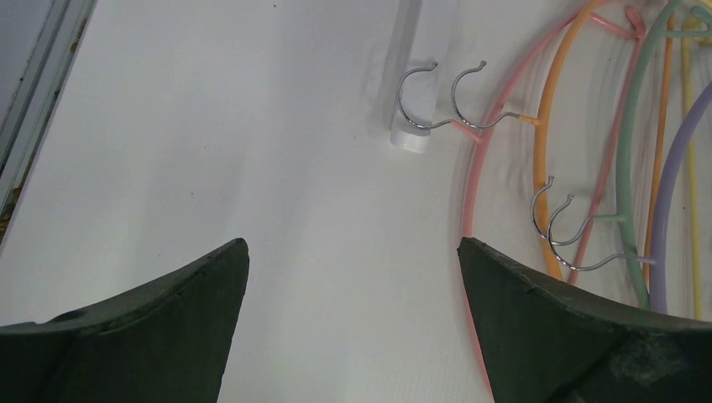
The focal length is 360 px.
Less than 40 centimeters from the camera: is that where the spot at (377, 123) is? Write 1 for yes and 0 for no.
1

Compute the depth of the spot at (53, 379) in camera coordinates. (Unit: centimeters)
about 5.6 centimeters

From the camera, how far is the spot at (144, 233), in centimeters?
about 27.8 centimeters

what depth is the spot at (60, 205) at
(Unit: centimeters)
about 27.6 centimeters

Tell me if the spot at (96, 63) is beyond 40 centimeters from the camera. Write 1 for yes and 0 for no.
0

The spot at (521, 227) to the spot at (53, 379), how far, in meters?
about 0.307 meters

